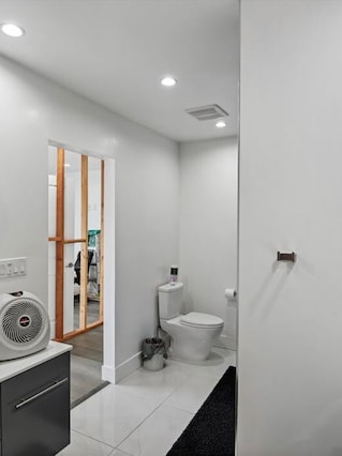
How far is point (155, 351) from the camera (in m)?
3.260
